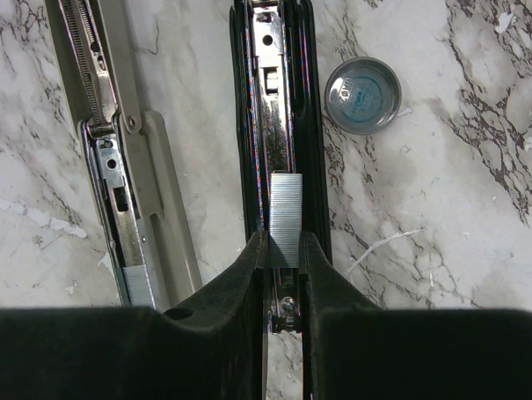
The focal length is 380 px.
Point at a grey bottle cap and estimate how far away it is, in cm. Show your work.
Pixel: (363, 86)
Endpoints: (362, 57), (362, 134)
Size in the image = 134 - 57 = 77 px
Real size ~ 3.2 cm
Distance = focal length * real size / size in the image = 380 * 3.2 / 77 = 15.8 cm
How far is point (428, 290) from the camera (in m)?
0.190
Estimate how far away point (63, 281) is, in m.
0.202
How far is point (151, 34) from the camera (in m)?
0.178
